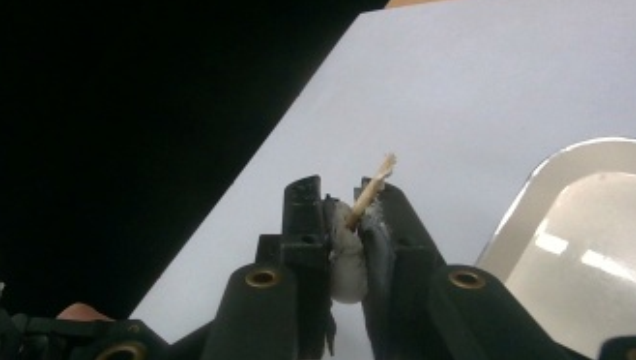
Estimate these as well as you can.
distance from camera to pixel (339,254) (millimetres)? About 93 millimetres from the camera.
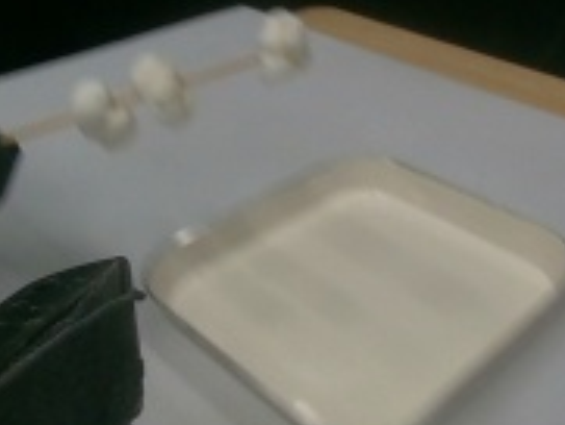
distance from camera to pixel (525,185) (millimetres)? About 362 millimetres from the camera.
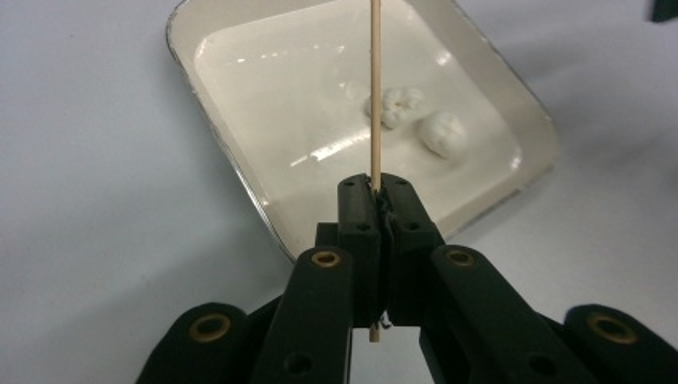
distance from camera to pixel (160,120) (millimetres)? About 148 millimetres from the camera.
